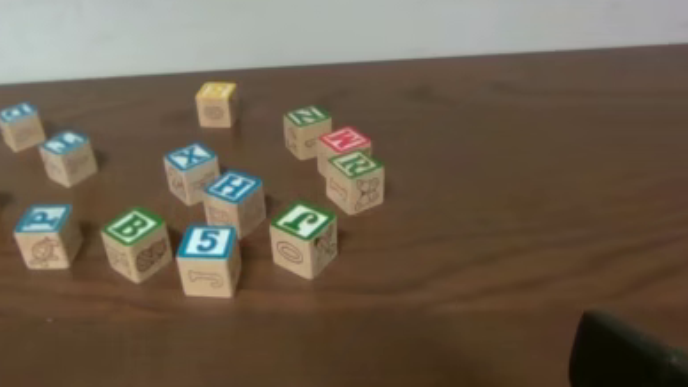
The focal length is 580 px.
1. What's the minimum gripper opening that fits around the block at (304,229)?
The breadth of the block at (304,229) is about 38mm.
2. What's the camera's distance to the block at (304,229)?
The block at (304,229) is at a depth of 338mm.
